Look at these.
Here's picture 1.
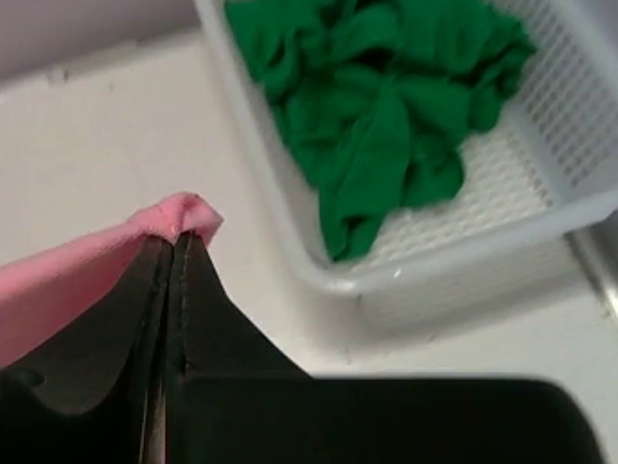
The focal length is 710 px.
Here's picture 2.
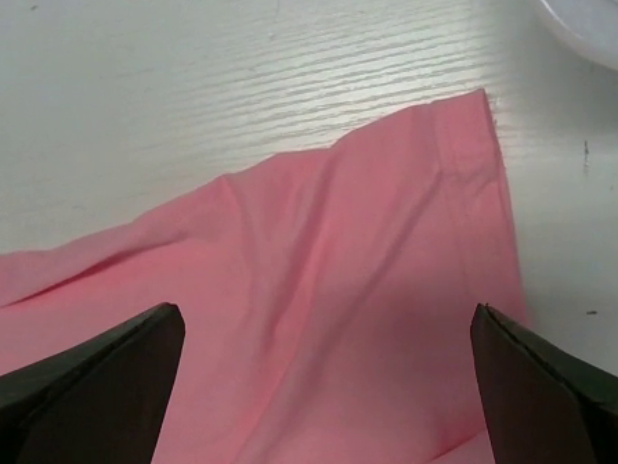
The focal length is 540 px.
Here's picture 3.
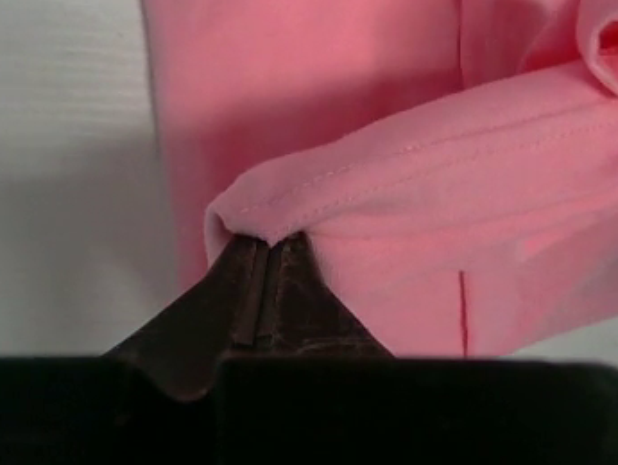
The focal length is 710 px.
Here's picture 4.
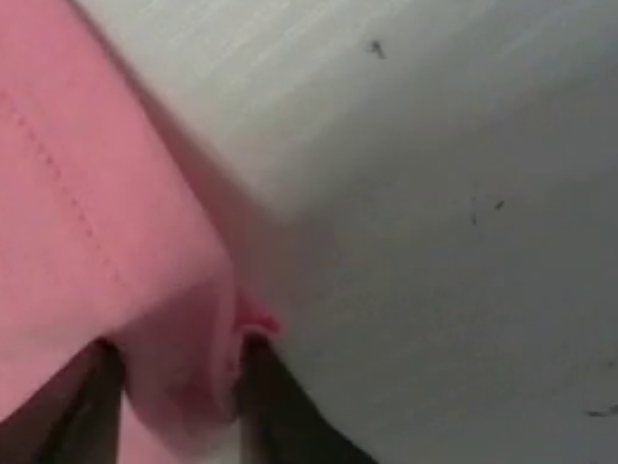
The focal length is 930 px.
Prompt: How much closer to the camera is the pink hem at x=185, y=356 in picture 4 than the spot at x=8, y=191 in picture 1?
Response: 46.7 cm

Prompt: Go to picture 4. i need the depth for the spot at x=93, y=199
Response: 13.7 cm

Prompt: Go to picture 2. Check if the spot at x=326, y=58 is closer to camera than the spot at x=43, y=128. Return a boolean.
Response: true

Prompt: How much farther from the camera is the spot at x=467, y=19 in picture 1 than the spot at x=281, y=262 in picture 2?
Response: 29.9 cm

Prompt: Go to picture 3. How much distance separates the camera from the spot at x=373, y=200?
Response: 14.7 cm

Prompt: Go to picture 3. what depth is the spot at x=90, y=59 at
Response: 19.8 cm

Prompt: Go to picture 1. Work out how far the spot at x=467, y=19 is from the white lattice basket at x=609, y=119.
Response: 13.0 cm

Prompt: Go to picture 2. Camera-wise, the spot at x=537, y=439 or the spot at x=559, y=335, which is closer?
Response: the spot at x=537, y=439

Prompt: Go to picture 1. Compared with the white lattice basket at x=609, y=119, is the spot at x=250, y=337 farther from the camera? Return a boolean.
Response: false

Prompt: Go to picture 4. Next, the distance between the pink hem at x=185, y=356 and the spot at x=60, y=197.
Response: 3.3 cm

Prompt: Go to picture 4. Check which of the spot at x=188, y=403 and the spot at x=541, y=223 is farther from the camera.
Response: the spot at x=188, y=403

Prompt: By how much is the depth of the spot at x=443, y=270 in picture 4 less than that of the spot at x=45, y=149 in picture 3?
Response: 6.9 cm

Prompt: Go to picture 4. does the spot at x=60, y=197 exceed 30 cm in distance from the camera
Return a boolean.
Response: false

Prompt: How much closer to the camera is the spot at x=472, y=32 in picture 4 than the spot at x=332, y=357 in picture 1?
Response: 43.2 cm

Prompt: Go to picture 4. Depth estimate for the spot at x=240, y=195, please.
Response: 13.4 cm

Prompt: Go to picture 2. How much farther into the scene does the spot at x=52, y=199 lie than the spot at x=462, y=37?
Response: 6.7 cm

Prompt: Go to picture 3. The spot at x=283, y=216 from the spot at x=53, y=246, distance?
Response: 10.9 cm

